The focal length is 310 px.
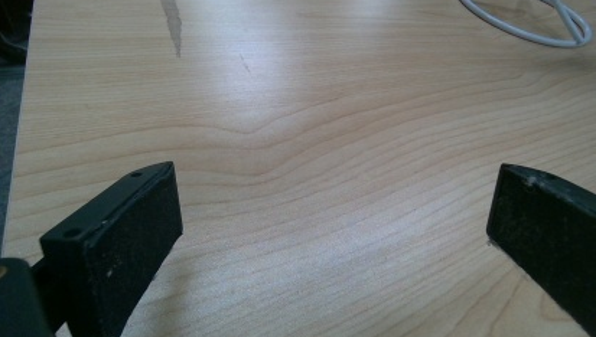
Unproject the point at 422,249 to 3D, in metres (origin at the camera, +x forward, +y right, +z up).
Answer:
(0.127, 0.051, -0.033)

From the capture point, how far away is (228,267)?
110 millimetres

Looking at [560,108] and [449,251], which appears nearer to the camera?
[449,251]

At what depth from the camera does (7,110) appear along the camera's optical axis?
883mm

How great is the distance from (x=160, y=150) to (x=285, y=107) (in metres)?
0.065

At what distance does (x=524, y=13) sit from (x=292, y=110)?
30.4cm

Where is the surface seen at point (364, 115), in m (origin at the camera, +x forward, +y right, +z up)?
(0.172, 0.037, 0.029)

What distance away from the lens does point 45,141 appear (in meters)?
0.128

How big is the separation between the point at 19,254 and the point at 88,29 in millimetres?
134

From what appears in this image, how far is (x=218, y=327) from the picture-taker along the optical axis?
0.322 feet

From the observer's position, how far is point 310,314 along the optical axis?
105mm

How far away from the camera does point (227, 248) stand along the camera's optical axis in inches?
4.50

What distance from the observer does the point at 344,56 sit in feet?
0.672

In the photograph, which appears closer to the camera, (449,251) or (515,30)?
(449,251)

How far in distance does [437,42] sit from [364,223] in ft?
0.603

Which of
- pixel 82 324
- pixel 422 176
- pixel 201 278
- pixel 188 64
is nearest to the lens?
pixel 82 324

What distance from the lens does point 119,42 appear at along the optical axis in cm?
17.5

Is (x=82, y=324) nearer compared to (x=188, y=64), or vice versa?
(x=82, y=324)

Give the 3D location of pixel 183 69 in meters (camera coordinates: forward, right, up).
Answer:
(0.170, -0.062, 0.054)

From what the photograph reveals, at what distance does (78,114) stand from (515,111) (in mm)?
248

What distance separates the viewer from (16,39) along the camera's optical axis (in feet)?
3.430

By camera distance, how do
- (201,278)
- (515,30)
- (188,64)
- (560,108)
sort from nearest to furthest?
(201,278)
(188,64)
(560,108)
(515,30)

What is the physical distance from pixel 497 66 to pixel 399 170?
15.2 cm
